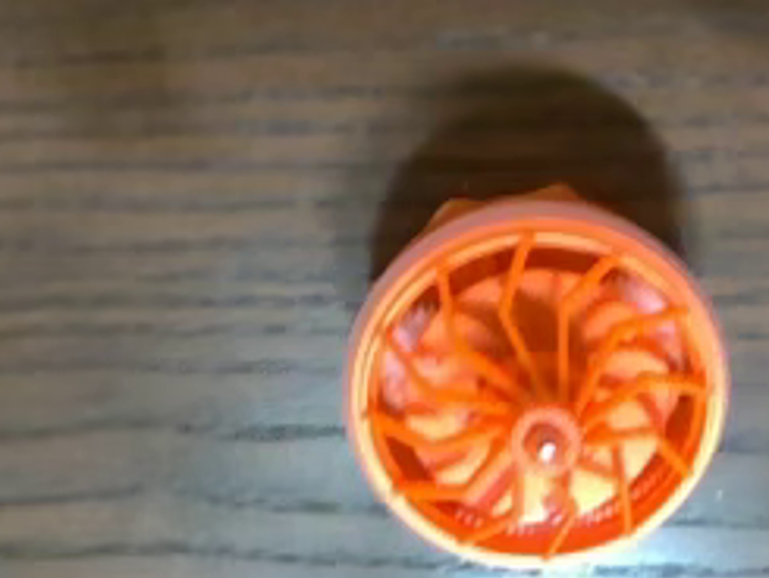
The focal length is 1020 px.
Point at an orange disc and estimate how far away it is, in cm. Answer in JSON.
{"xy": [538, 369], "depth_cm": 13.5}
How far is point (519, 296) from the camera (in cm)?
13.5
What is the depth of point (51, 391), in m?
0.163
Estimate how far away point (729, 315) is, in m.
0.159
